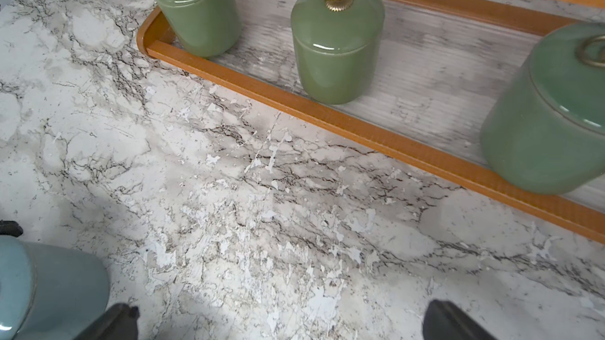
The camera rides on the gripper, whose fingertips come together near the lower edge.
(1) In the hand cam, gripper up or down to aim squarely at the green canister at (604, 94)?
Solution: It has to go up to point at the green canister at (604, 94).
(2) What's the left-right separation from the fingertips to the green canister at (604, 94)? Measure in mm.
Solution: Maybe 173mm right.
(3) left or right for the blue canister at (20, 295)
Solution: Left, as far as I can tell.
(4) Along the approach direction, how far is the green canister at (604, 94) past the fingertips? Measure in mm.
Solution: Roughly 100mm.
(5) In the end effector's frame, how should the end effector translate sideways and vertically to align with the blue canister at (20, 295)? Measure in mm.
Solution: In gripper coordinates, pointing the fingers straight at the blue canister at (20, 295) calls for a shift of 173mm left and 84mm down.
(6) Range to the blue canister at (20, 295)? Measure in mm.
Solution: Depth: 202mm.
